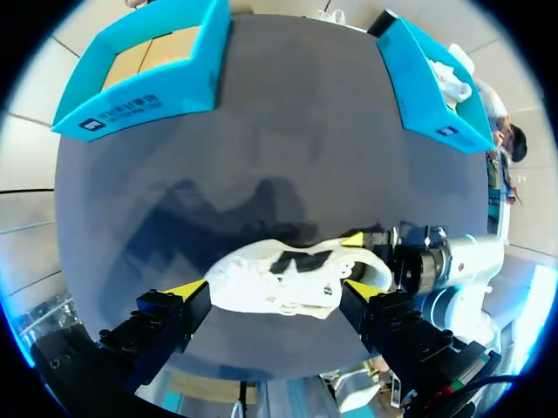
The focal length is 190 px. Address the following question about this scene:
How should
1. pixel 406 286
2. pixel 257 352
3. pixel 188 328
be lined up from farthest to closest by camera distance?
1. pixel 257 352
2. pixel 406 286
3. pixel 188 328

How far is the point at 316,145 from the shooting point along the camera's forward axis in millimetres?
305

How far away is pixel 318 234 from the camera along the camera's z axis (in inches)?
12.55

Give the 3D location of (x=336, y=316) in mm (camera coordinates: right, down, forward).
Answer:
(126, 223, 338)

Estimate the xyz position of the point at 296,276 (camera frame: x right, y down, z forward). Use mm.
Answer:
(26, 84, 234)

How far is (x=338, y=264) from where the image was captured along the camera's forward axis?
0.236 metres

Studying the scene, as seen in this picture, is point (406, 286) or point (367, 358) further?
point (367, 358)

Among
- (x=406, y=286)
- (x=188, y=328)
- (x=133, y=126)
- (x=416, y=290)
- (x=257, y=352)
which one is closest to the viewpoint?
(x=188, y=328)

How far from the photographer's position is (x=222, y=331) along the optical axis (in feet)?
1.039

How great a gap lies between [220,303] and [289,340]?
0.658 ft

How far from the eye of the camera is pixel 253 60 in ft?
0.903

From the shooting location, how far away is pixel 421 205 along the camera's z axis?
34.1cm

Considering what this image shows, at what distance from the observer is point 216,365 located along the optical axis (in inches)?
12.71

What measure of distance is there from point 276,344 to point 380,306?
1.205ft

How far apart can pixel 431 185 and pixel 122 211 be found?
707 mm

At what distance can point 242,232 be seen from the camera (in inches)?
12.01

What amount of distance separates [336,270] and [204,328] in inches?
11.84

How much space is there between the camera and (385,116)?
1.030 feet

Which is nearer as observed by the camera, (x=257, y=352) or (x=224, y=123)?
(x=224, y=123)

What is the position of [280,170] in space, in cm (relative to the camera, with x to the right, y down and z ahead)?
(0.5, -7.2, 30.2)

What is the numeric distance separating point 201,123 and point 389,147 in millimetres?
373

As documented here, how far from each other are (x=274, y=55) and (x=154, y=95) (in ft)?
0.820

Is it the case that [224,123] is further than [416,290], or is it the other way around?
[224,123]
